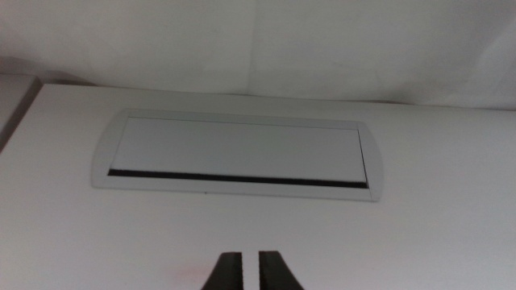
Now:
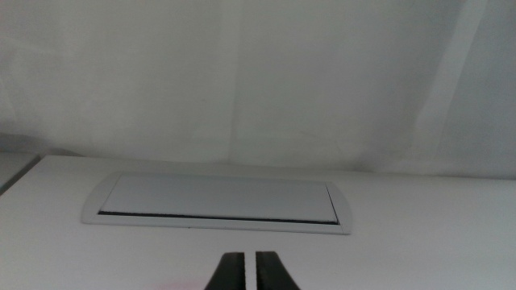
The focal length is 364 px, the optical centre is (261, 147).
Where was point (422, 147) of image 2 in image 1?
[479, 80]
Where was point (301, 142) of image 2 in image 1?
[333, 74]
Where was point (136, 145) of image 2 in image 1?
[142, 74]
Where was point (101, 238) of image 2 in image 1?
[115, 208]
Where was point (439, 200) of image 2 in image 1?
[487, 149]
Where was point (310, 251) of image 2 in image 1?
[333, 226]
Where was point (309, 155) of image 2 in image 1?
[341, 87]
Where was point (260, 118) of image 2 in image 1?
[285, 49]
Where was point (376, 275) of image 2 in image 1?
[402, 259]
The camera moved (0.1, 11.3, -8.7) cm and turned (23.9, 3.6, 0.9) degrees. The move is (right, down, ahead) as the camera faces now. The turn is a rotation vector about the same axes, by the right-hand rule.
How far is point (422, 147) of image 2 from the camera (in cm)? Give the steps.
Same point in image 1: (479, 80)
Lens distortion: small
Corrected for the turn = (479, 80) rotated by (-23.9, -3.6, -0.9) degrees = (451, 231)
Parallax in y = 231 - 147 = 84 px
Pixels from centre = 231 - 147 = 84 px
Depth = (focal length × move down - pixels from centre × move ahead) / parallax = (364 × 11.3 - 84 × (-8.7)) / 84 = (4113.2 - (-730.8)) / 84 = 4844 / 84 = 57.7 cm
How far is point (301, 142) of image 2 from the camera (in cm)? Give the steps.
Same point in image 1: (333, 74)
Lens distortion: small
Corrected for the turn = (333, 74) rotated by (-23.9, -3.6, -0.9) degrees = (309, 227)
Parallax in y = 227 - 142 = 85 px
Pixels from centre = 227 - 147 = 80 px
Depth = (focal length × move down - pixels from centre × move ahead) / parallax = (364 × 11.3 - 80 × (-8.7)) / 85 = (4113.2 - (-696)) / 85 = 4809.2 / 85 = 56.6 cm
